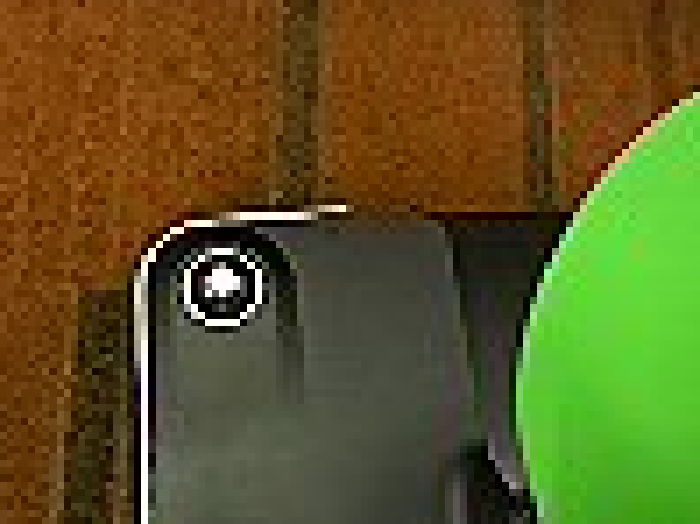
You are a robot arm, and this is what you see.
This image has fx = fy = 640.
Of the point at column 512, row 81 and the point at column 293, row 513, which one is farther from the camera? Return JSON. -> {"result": "point at column 512, row 81"}
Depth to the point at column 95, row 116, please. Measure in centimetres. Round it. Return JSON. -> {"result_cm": 77}
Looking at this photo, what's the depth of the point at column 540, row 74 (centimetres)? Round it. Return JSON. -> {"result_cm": 88}
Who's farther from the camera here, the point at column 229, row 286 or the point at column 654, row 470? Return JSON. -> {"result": "point at column 229, row 286"}
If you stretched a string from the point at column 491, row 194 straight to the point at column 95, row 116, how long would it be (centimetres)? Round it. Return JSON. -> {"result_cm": 48}
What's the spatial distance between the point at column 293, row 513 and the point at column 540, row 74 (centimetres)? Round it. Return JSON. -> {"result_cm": 70}
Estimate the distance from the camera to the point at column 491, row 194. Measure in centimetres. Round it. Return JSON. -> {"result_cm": 84}
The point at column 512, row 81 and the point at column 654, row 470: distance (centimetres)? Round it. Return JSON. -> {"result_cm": 85}
